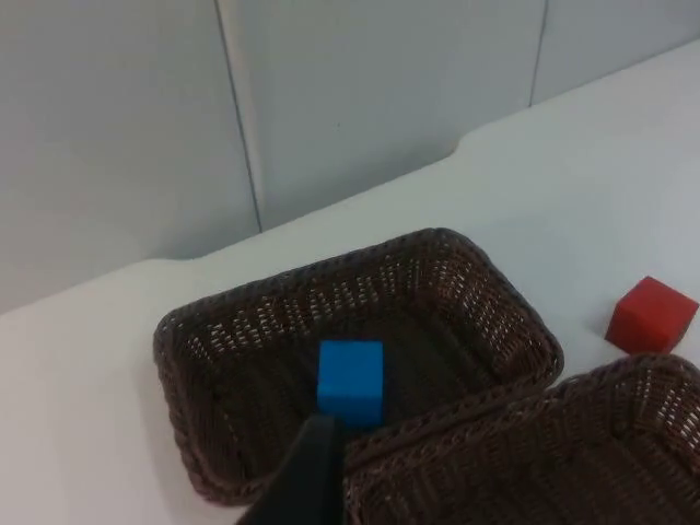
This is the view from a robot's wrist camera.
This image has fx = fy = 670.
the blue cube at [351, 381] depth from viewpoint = 19.9 in
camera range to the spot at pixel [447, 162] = 32.1 in
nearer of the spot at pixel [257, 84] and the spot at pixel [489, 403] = The spot at pixel [489, 403]
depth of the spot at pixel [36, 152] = 22.8 in
